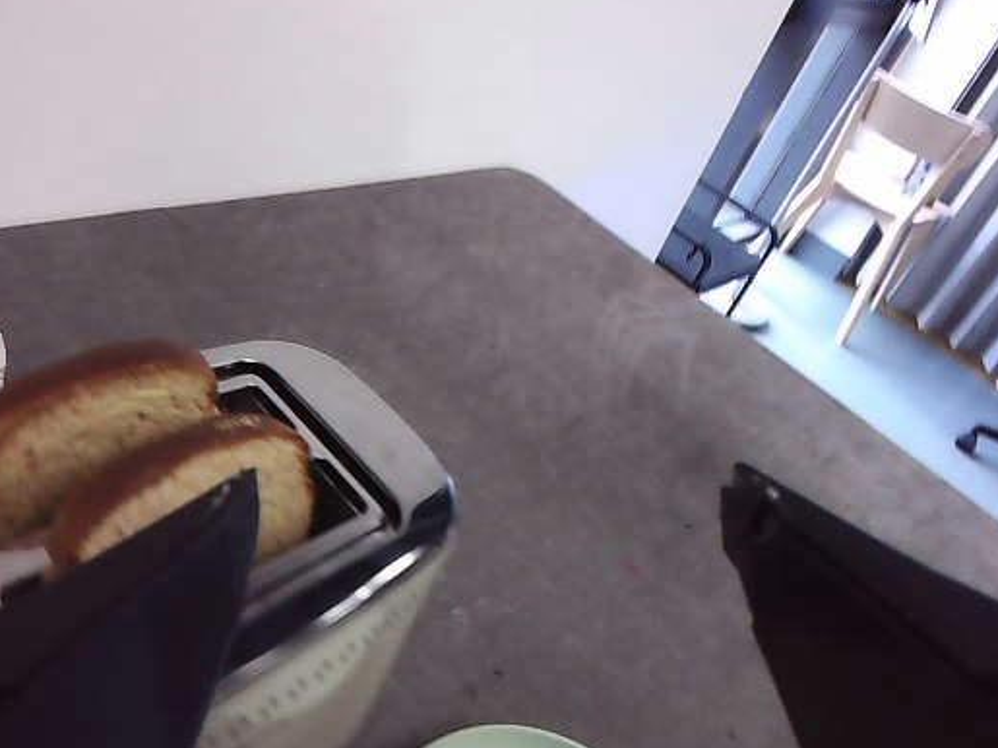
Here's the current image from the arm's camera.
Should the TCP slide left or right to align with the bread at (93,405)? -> Left
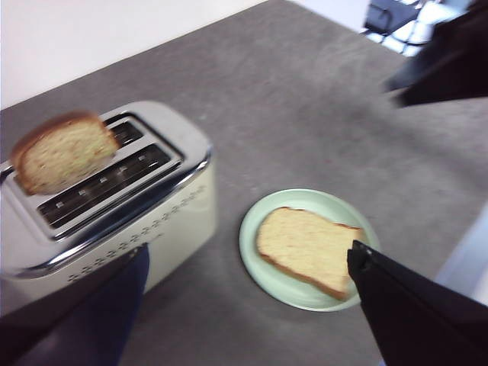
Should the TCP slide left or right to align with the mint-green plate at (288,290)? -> Right
